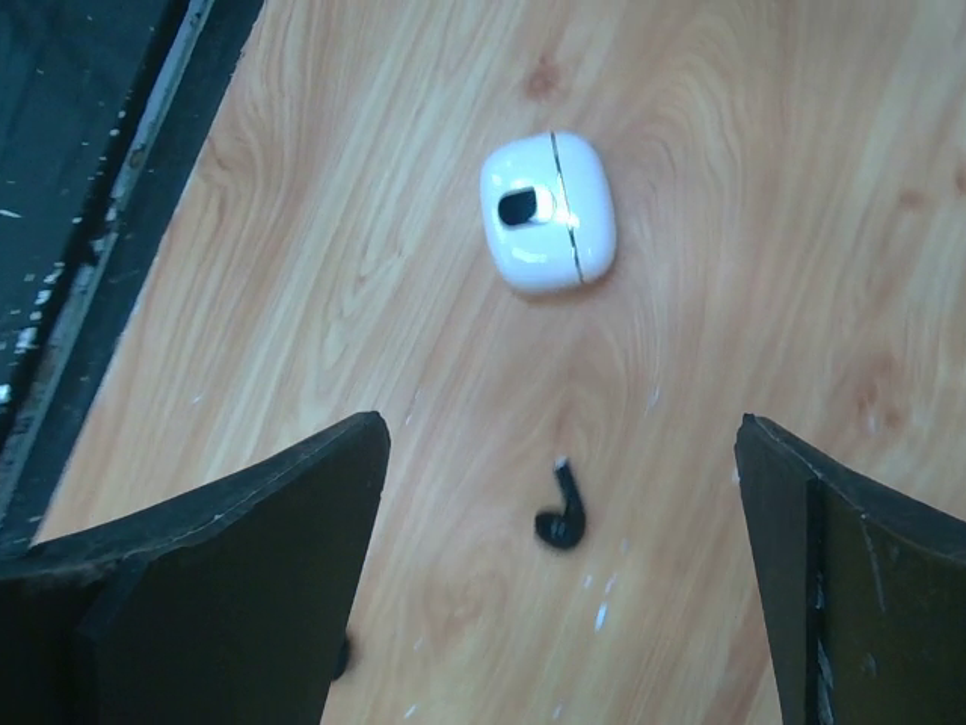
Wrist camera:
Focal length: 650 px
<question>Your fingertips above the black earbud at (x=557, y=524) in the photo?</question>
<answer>Yes.</answer>
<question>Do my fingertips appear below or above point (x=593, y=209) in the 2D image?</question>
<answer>Below.</answer>
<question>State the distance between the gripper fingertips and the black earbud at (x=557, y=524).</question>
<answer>9.0 cm.</answer>
